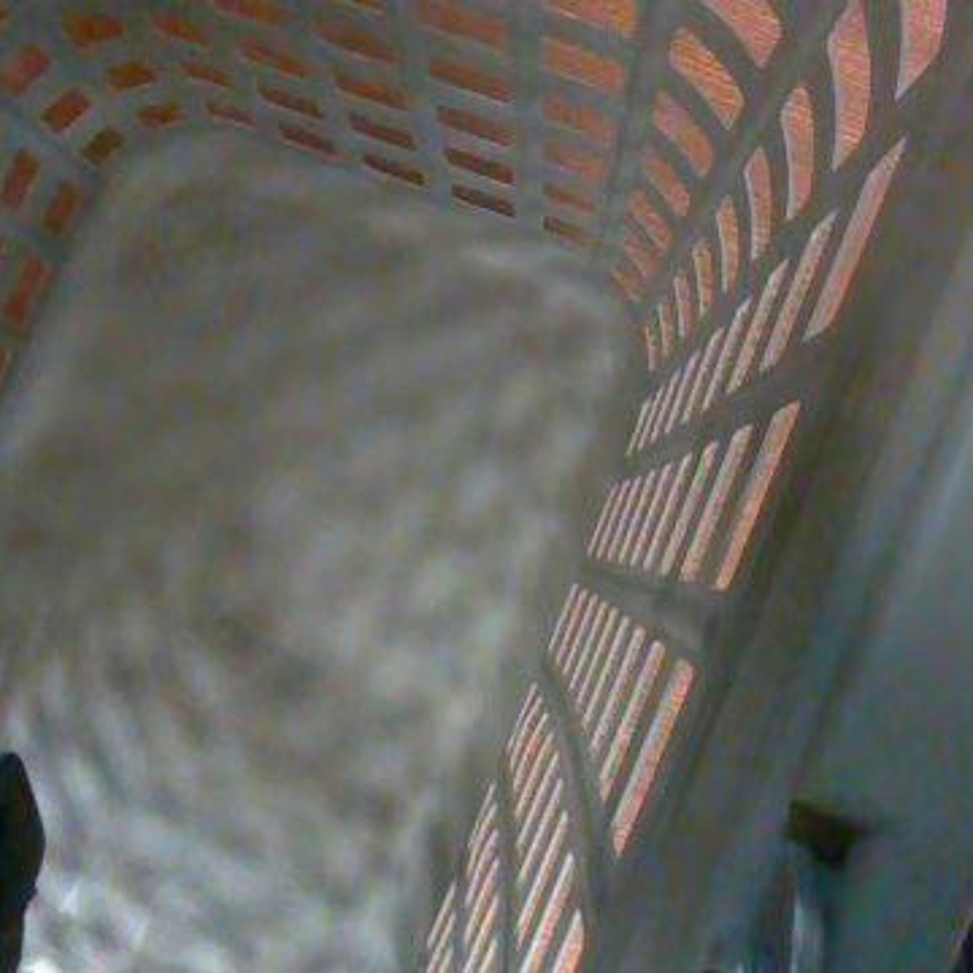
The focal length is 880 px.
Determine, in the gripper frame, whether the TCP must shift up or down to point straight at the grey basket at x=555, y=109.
Up.

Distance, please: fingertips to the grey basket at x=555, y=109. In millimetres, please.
196 mm.

